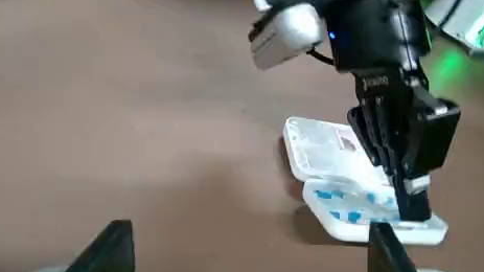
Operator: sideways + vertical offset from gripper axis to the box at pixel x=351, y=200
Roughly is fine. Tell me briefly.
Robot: You'd move 73 mm right and 67 mm down.
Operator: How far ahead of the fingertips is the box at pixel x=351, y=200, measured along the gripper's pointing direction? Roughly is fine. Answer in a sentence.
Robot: Measured along the approach axis, the fingertips are short of the box at pixel x=351, y=200 by 196 mm.
